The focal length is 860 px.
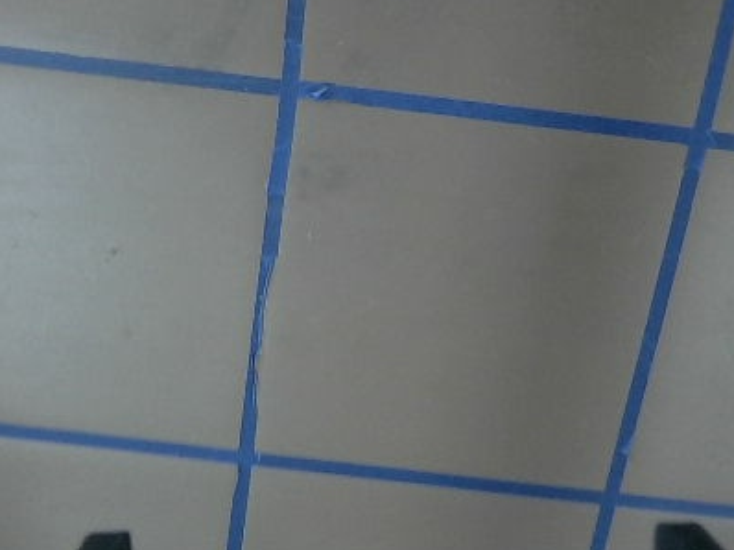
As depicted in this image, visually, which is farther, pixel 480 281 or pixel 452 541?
pixel 452 541

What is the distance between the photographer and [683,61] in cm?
48.0

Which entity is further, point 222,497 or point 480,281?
point 222,497

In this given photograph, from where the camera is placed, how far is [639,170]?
19.58 inches

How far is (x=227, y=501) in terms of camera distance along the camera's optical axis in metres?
0.55

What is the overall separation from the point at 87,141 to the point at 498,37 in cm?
23.9

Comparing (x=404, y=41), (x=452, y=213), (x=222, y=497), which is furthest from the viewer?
(x=222, y=497)

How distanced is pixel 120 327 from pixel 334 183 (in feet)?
0.51

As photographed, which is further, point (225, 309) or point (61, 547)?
point (61, 547)

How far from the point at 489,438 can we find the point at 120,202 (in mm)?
268

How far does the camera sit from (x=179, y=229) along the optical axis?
49.7 cm

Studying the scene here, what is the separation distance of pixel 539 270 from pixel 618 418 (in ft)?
0.36

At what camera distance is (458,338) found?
0.52 m

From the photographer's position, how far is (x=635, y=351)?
0.53 meters

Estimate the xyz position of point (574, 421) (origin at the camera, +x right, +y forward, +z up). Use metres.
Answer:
(0.128, 0.543, -0.091)

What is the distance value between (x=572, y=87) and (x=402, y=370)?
0.634 feet

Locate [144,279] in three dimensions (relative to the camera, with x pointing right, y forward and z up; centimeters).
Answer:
(-13.2, 50.5, -0.3)

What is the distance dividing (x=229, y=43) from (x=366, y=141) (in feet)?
0.31

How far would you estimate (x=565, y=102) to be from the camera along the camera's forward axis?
0.48 m

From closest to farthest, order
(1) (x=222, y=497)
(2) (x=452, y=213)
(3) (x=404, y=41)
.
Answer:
(3) (x=404, y=41) → (2) (x=452, y=213) → (1) (x=222, y=497)

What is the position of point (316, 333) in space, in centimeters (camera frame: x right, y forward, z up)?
(-3.1, 51.9, -3.5)

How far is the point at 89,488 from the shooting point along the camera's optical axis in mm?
544

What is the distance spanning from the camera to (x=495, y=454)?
54.7cm
